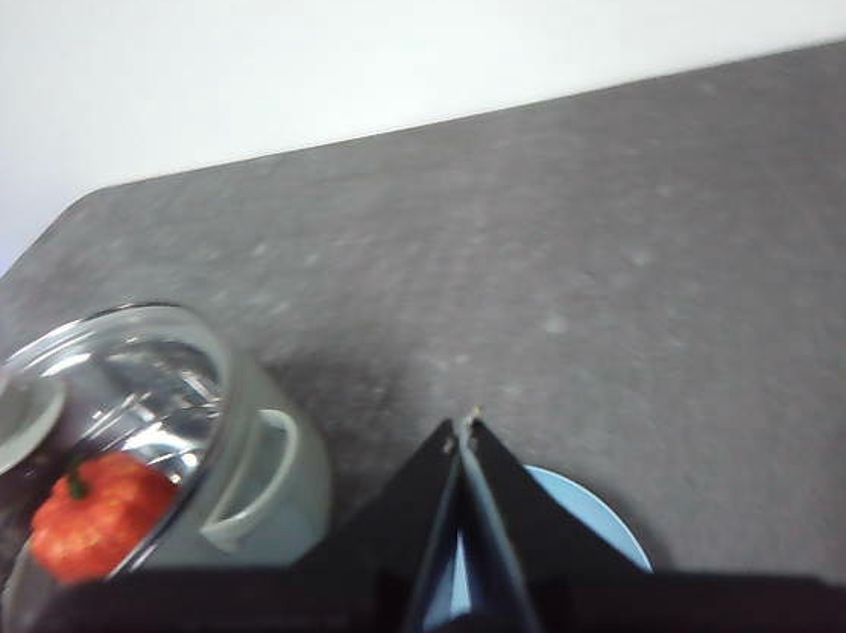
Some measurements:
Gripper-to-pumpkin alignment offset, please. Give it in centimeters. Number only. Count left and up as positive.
[19.9, -17.3]
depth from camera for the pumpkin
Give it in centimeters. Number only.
38.1
